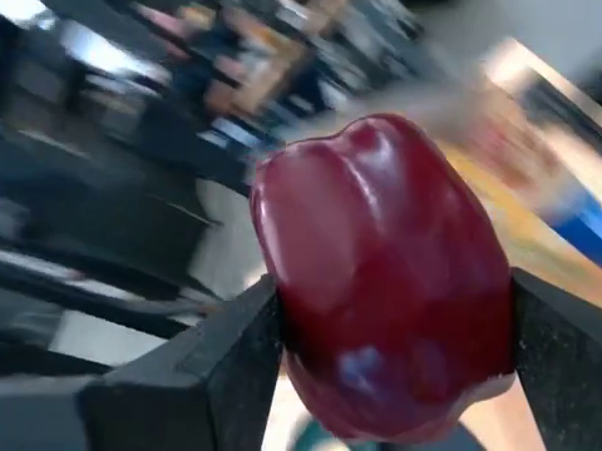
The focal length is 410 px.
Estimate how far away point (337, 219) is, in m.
0.089
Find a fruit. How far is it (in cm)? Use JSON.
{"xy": [376, 276], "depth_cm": 8.5}
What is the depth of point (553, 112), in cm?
53.3
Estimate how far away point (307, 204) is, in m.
0.092
